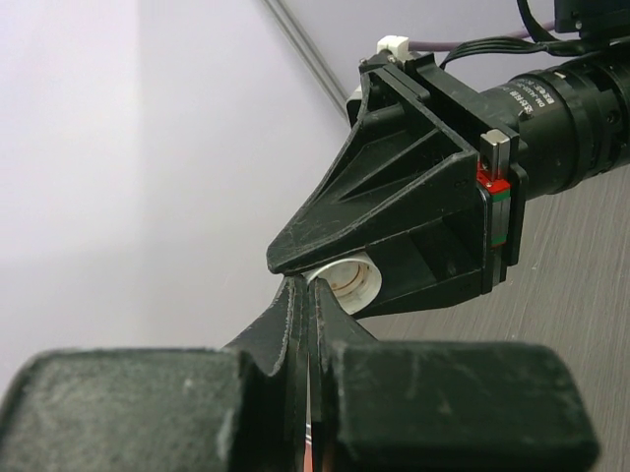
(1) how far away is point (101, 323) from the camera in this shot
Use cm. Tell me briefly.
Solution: Its depth is about 62.5 cm.
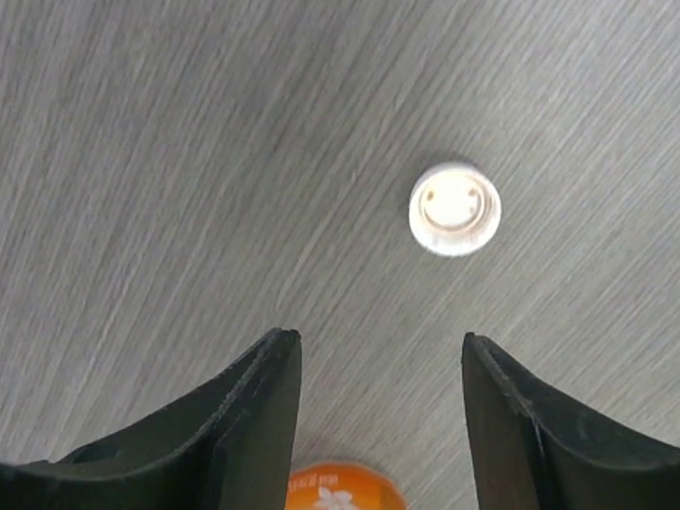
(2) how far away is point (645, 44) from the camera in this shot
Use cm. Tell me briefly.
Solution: Its depth is about 17.2 cm.
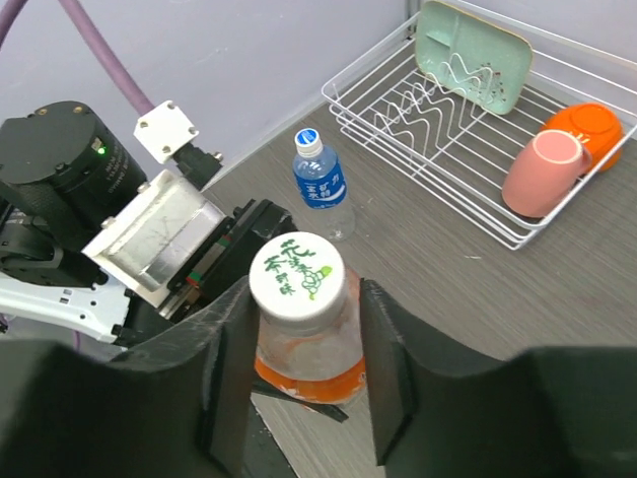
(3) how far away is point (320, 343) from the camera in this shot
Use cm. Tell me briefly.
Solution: Its depth is about 13.4 cm.
